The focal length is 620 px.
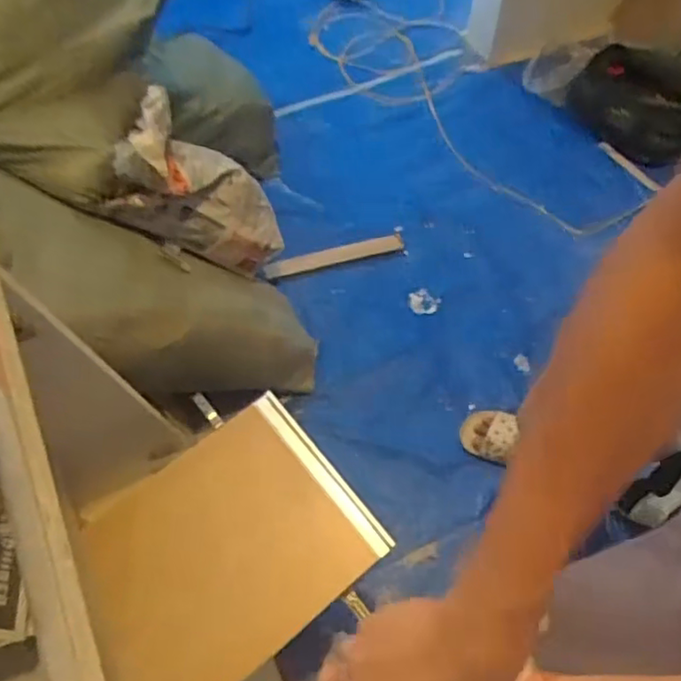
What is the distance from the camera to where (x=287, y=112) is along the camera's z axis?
70.60 inches

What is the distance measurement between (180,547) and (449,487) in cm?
61.7

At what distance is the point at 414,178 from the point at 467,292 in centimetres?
36.0

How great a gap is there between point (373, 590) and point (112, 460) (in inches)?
22.09

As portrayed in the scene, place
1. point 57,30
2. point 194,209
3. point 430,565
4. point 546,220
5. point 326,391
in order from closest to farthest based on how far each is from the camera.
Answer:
point 57,30
point 194,209
point 430,565
point 326,391
point 546,220

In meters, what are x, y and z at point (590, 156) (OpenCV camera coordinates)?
(0.680, -0.502, 1.652)

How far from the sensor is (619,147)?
1640 millimetres

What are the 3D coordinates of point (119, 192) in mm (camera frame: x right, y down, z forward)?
(-364, -245, 1033)

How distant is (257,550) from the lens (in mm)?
998

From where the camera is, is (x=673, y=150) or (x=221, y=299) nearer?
(x=221, y=299)

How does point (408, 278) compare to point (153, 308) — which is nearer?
point (153, 308)

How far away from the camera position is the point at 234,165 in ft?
3.98

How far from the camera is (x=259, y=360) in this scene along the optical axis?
51.33 inches

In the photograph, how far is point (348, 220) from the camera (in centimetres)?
163.6

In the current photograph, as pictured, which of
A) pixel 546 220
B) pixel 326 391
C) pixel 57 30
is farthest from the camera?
pixel 546 220

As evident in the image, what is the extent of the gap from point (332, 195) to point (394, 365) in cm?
51.6

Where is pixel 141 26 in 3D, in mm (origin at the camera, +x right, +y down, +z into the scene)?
(-319, -504, 990)

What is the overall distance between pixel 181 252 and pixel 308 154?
678mm

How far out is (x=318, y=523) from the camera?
103.5 centimetres

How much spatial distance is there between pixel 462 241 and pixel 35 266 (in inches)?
40.70

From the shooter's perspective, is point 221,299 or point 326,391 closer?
point 221,299

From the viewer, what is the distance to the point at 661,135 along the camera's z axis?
1616mm

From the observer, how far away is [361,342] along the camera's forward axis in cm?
149.2
